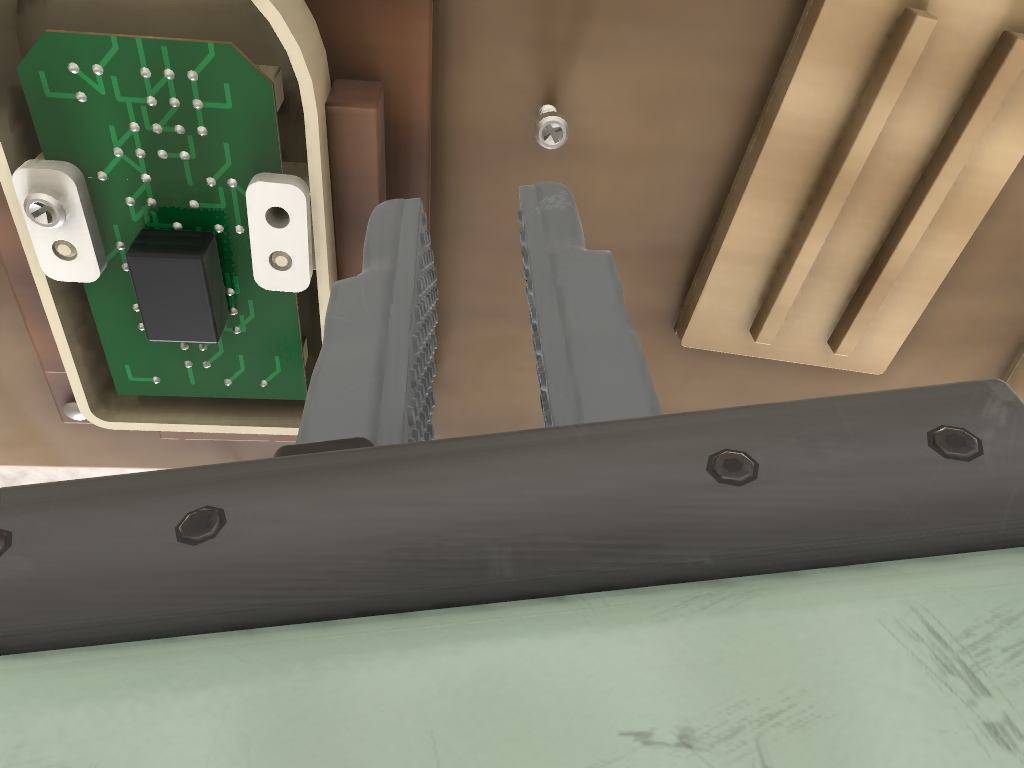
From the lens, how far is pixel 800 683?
0.055 m

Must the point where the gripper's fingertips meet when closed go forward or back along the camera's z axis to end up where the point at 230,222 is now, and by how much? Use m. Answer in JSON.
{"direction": "forward", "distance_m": 0.032}

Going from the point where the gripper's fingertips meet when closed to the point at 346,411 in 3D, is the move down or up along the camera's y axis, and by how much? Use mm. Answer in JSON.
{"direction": "down", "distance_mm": 35}

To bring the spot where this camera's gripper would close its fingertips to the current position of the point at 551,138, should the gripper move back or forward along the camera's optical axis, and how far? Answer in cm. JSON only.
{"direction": "forward", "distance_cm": 4.4}

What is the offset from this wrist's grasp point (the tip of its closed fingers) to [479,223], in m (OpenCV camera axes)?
(-0.002, -0.018, 0.075)

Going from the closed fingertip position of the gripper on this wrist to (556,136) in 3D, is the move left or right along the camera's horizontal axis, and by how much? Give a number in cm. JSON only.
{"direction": "right", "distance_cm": 1.9}

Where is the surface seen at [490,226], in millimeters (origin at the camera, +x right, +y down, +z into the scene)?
(-7, -48, 236)

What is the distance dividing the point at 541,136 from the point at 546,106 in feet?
0.047

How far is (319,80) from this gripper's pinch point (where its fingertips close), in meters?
0.056

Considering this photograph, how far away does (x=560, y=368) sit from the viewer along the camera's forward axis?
10.8cm

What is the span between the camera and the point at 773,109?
0.691 ft

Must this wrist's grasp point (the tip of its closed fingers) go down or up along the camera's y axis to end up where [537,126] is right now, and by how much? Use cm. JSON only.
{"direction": "up", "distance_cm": 3.6}

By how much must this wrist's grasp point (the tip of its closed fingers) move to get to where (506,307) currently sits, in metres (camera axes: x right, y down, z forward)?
(0.006, 0.006, 0.094)

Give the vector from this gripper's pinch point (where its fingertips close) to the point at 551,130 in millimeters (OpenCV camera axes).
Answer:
(18, -36, 44)

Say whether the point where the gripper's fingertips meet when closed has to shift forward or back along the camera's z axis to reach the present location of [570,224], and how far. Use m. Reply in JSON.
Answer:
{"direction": "back", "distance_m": 0.021}

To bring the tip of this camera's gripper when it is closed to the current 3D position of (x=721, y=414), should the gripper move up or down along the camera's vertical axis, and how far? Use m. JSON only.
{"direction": "down", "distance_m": 0.034}

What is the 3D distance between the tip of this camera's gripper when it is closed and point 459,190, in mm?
73

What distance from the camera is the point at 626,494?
0.233ft
